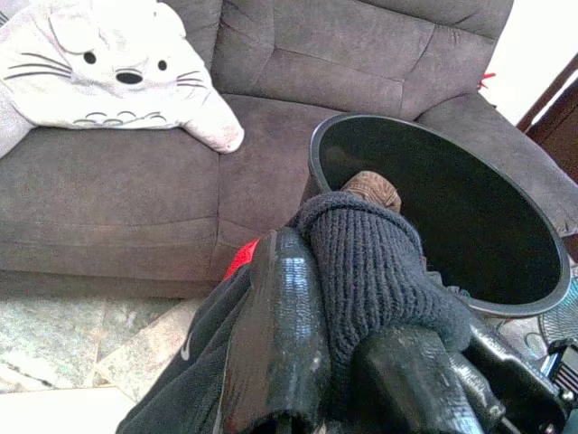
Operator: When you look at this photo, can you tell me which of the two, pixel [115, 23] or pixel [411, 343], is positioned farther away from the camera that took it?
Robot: Pixel [115, 23].
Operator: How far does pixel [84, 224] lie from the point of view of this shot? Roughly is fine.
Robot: Roughly 61 centimetres.
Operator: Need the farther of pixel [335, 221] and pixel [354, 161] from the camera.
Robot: Pixel [354, 161].
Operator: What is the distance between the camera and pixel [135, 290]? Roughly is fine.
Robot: Roughly 79 centimetres.
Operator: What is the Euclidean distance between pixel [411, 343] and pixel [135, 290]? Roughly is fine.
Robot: Roughly 83 centimetres.
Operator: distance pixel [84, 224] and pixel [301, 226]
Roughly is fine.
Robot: Roughly 64 centimetres.
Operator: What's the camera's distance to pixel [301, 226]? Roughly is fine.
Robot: Roughly 8 centimetres.
